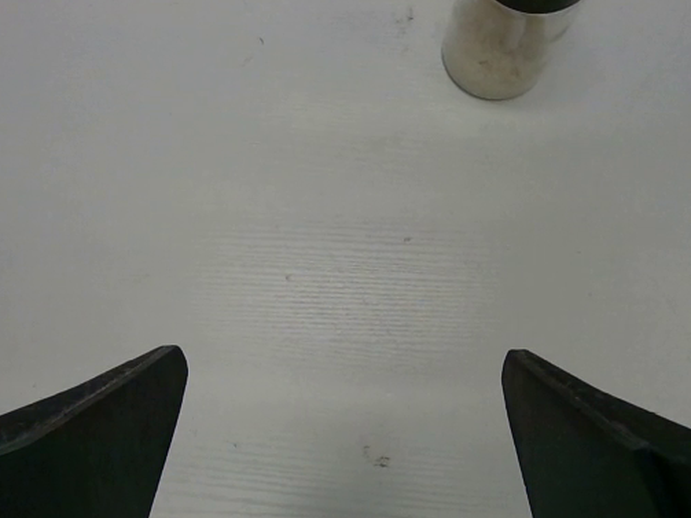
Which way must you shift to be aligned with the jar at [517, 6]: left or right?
right
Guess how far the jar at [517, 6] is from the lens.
24.4 cm
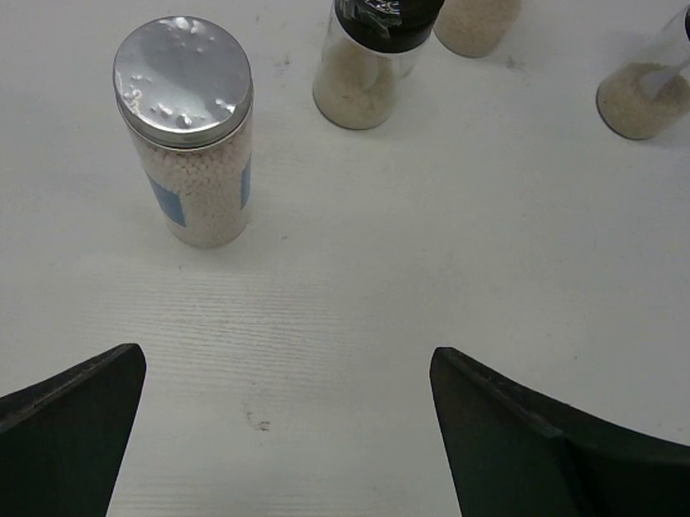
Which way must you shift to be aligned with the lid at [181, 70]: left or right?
left
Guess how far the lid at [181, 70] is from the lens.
19.3 cm
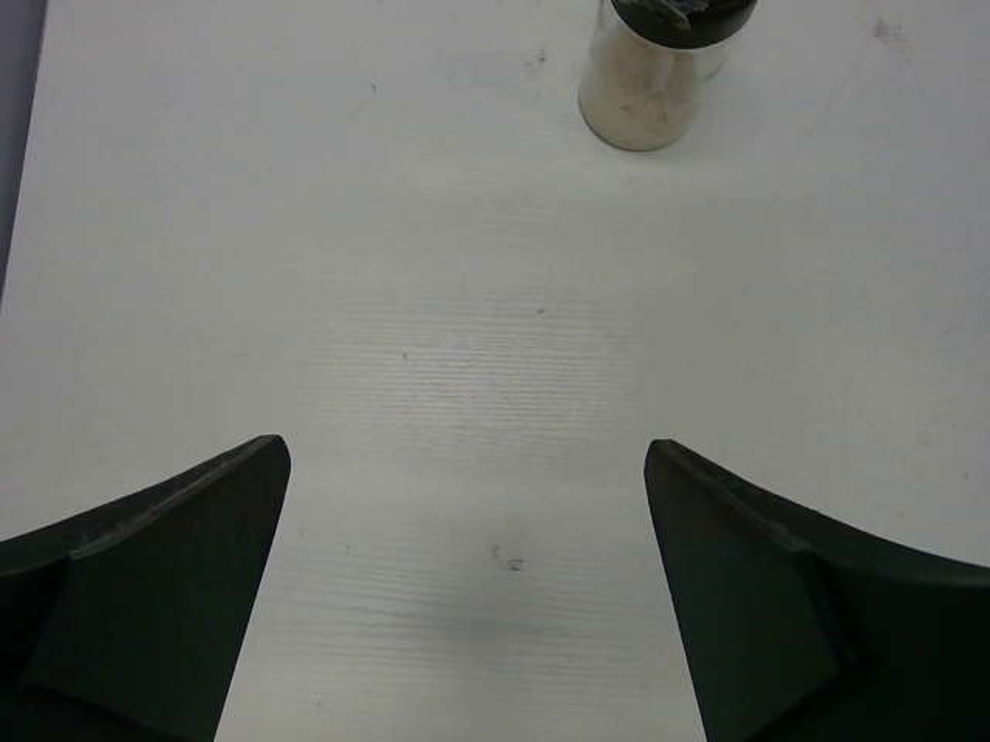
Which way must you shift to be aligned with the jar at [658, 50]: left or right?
right
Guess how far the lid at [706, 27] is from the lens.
23.0 cm
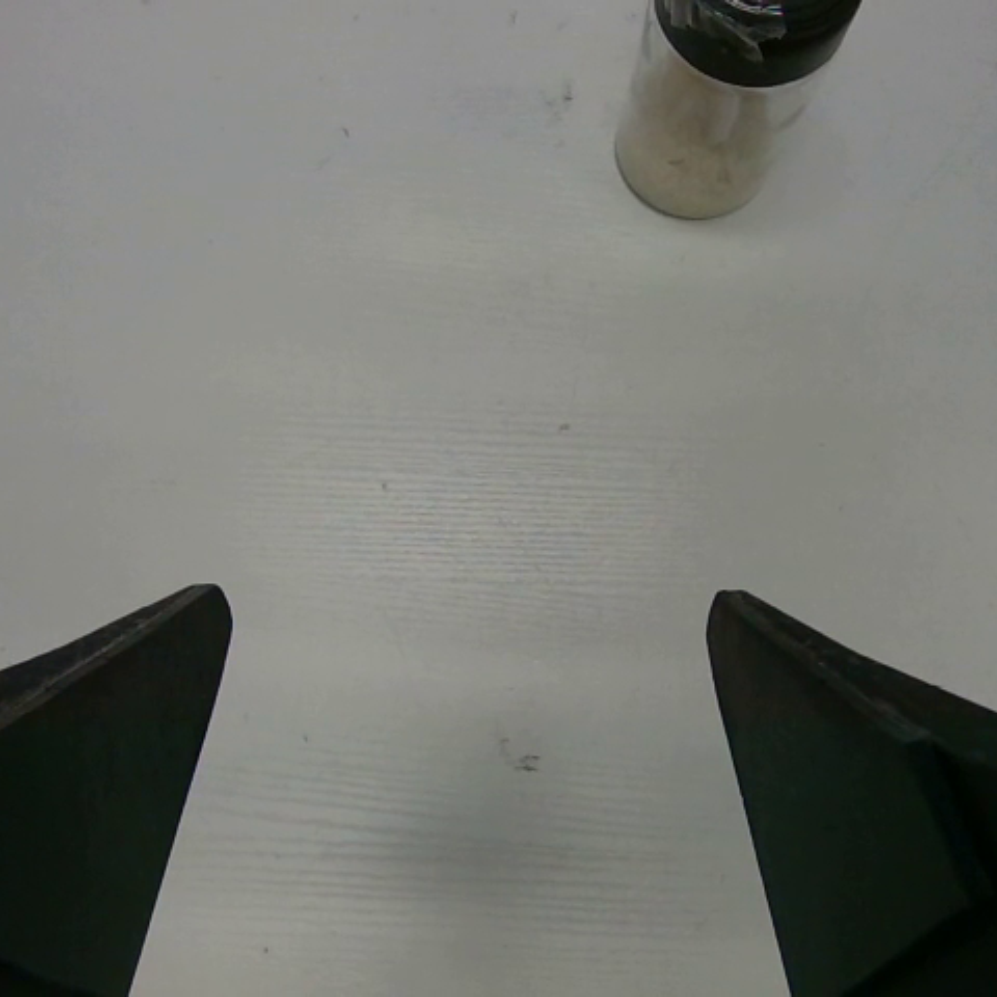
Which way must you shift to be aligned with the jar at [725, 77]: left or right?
right
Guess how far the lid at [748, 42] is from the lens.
23.4 cm
